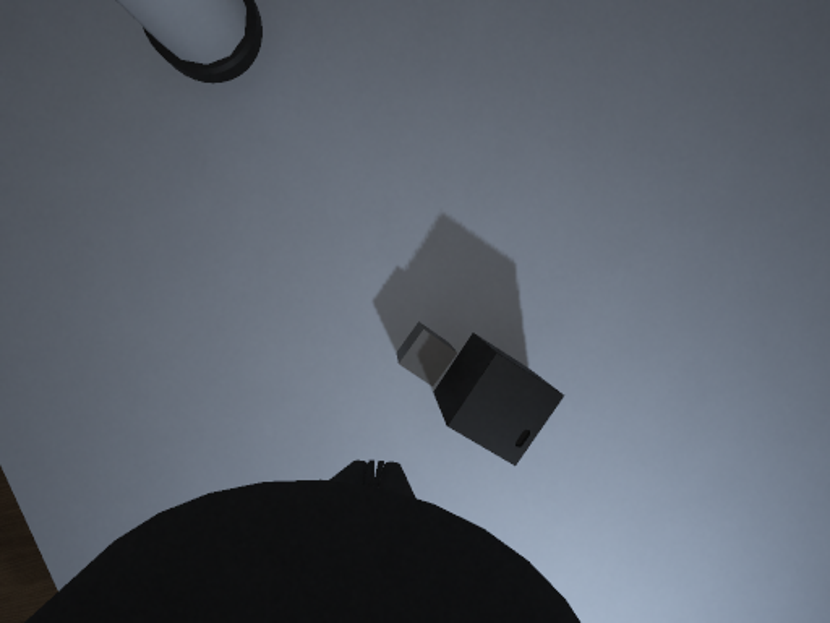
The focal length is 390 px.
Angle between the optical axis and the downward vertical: 10°
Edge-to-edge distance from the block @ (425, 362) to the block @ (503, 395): 14 millimeters
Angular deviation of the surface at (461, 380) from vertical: 0°
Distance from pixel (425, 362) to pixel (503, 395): 74 millimeters
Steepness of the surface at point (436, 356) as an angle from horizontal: 0°
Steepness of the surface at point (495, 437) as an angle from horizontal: 0°
